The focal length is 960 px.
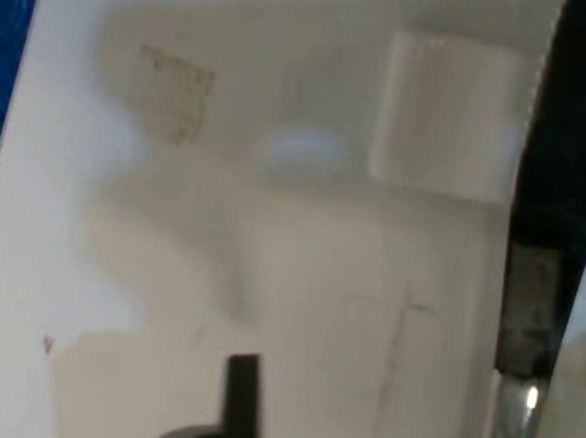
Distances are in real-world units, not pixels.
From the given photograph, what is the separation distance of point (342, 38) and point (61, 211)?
0.259ft

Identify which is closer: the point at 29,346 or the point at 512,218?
the point at 512,218

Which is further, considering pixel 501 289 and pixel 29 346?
pixel 29 346

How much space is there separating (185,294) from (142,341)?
0.02 m

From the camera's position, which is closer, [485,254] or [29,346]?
[485,254]

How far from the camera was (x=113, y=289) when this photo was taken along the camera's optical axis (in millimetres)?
230

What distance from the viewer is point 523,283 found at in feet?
0.63

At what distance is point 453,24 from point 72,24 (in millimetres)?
86

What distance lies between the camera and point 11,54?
0.43 m

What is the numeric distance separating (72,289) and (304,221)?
6.1 cm

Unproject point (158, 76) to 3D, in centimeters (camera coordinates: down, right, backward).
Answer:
(-3.3, -3.1, -21.9)

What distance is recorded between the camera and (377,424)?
22.1 centimetres

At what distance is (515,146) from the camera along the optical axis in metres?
0.19

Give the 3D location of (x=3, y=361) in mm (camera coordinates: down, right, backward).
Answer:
(36, -73, -240)

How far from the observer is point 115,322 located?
23.2 centimetres

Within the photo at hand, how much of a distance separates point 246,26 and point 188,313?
0.07m

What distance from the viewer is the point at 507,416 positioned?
0.692ft

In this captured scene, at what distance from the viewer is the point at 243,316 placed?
0.22 m

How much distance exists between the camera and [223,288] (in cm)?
22.4

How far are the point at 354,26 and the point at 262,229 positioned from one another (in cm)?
5.0

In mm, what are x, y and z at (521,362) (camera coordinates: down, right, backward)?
(30, 47, -200)
